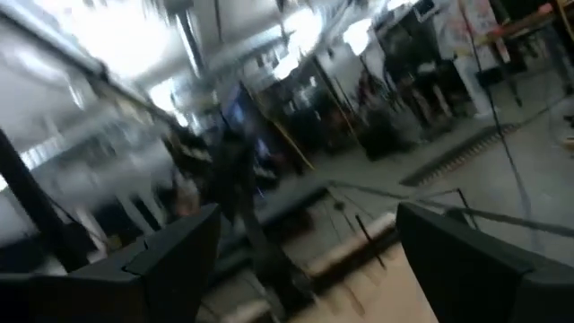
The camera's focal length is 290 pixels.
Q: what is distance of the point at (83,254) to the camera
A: It's 625 millimeters away.
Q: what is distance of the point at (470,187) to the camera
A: It's 2551 millimeters away.
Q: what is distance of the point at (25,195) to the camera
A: It's 577 millimeters away.
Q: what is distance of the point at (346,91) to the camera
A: It's 4780 millimeters away.
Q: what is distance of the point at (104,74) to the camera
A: It's 3559 millimeters away.
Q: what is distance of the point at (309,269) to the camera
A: It's 879 millimeters away.
